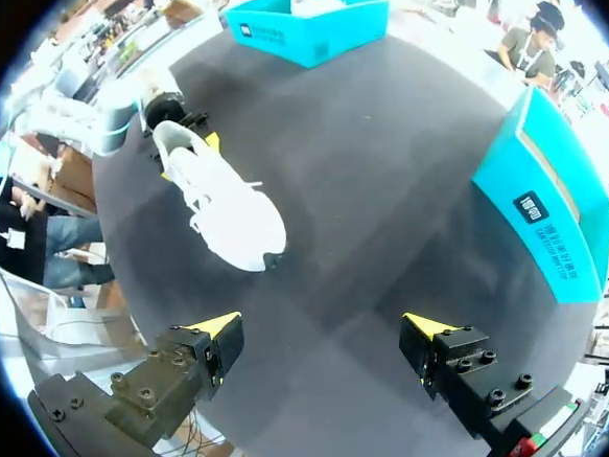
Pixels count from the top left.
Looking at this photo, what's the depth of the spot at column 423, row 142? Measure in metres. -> Close to 0.327 metres.
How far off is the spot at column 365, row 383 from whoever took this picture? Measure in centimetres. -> About 24.9 centimetres from the camera.
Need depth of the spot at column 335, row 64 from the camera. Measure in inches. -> Estimated at 16.0 inches.
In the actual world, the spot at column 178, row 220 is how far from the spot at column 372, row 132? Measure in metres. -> Roughly 0.378 metres.
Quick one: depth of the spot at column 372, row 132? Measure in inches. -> 13.5 inches.
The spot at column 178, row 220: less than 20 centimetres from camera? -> No
